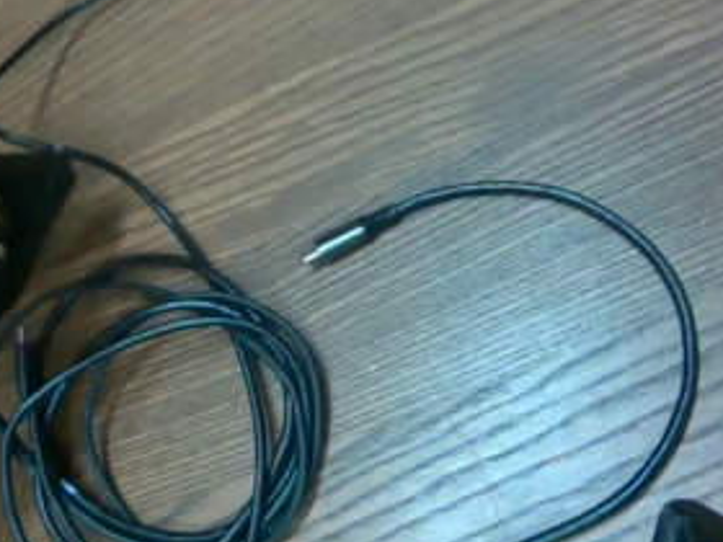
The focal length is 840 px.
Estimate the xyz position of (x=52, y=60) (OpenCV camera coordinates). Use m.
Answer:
(-0.166, -0.114, 0.431)

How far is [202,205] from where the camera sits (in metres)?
0.38

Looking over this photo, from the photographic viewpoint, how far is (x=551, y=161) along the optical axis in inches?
13.33

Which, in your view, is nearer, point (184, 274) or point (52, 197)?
point (52, 197)

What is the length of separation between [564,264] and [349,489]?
11.6 cm

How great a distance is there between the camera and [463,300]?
0.33m

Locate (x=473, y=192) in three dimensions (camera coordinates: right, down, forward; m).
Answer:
(0.044, -0.032, 0.343)

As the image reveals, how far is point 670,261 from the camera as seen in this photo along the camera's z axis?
1.036 ft

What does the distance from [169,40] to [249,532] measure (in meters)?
0.24

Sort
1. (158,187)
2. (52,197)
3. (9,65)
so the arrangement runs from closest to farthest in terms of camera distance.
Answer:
(52,197), (158,187), (9,65)

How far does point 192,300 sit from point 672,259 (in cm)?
18.6

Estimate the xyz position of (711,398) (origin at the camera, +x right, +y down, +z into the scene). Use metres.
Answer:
(0.115, 0.042, 0.300)

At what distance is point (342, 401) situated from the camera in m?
0.33

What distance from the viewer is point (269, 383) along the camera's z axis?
1.125 feet

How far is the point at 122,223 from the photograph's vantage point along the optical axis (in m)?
0.39

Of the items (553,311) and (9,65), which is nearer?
(553,311)

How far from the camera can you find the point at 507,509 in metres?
0.31

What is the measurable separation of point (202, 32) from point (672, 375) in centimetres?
26.1

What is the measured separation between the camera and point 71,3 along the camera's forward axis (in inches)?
17.30

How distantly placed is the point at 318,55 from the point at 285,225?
3.28 inches

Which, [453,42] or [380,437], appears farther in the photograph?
[453,42]

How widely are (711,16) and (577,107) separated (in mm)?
59

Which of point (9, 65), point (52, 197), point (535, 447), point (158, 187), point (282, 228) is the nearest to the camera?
point (535, 447)
